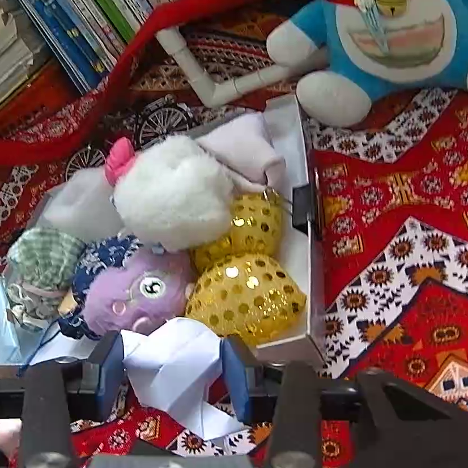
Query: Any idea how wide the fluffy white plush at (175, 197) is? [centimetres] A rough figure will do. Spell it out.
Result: seven centimetres
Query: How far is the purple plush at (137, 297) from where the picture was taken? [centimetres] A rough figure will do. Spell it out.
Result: twenty-five centimetres
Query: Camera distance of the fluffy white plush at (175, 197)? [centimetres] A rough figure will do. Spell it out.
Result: twenty-five centimetres
